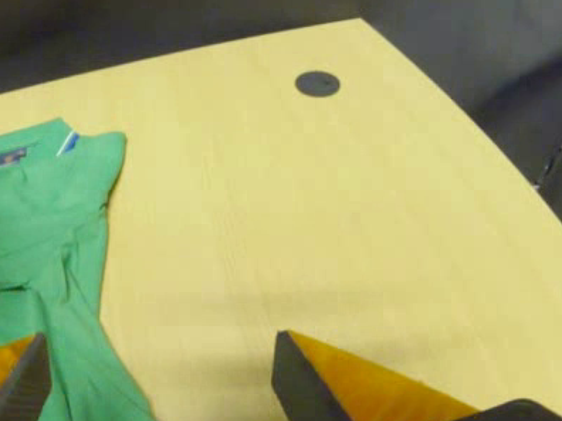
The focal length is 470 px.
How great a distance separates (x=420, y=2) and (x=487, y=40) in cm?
11.9

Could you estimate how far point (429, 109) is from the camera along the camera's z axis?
50.1 cm

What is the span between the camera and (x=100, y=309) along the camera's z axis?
0.334 meters

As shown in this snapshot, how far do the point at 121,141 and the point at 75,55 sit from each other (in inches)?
8.63

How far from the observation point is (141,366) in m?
0.309

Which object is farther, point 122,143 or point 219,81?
point 219,81

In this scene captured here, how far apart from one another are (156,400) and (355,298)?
17.2 centimetres

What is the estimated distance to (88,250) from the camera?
1.187ft

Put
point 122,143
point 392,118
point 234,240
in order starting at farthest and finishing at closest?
point 392,118 → point 122,143 → point 234,240

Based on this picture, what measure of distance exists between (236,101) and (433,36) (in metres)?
0.335

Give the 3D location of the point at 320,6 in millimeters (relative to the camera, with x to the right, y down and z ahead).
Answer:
(70, -320, 586)

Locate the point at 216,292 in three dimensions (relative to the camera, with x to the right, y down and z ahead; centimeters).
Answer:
(-4.8, 7.4, 35.3)

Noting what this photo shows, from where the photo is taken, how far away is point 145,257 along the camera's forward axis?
0.370 metres

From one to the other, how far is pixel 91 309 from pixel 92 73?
0.392 metres

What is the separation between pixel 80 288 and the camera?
339 mm

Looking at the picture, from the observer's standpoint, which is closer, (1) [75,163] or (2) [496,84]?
(1) [75,163]

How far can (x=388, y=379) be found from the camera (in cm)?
12.5

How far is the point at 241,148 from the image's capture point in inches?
18.04

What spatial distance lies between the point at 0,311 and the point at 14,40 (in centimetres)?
42.2

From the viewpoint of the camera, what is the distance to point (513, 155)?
0.753 metres

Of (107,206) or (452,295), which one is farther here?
(107,206)

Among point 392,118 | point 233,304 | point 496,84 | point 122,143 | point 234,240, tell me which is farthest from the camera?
point 496,84

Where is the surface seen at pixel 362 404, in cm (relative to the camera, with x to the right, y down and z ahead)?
(2.5, 5.9, 11.2)
